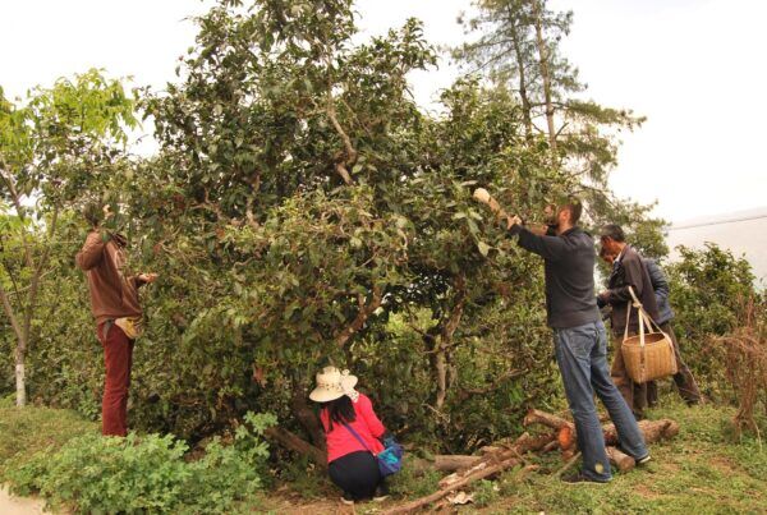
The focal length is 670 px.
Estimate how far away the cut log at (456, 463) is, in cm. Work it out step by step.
Edge pixels: (432, 461), (481, 461)
Actual span ≈ 35.4 cm
Span in pixels = 481 - 432 = 49 px
Distance from the camera = focal length · actual span / span in pixels = 670 · 35.4 / 49 = 484.0 cm
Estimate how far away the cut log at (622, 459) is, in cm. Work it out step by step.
Edge pixels: (606, 448), (634, 467)
Actual span ≈ 22.9 cm
Span in pixels = √((634 - 606)² + (467 - 448)²) = 34 px
Distance from the camera = focal length · actual span / span in pixels = 670 · 22.9 / 34 = 451.3 cm
